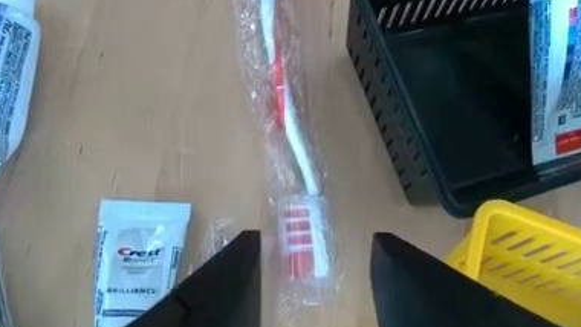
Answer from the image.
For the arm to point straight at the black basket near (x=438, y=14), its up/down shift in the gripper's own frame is 4 cm up.
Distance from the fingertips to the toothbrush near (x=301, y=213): 11 cm.
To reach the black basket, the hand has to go right.
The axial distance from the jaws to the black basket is 16 cm.
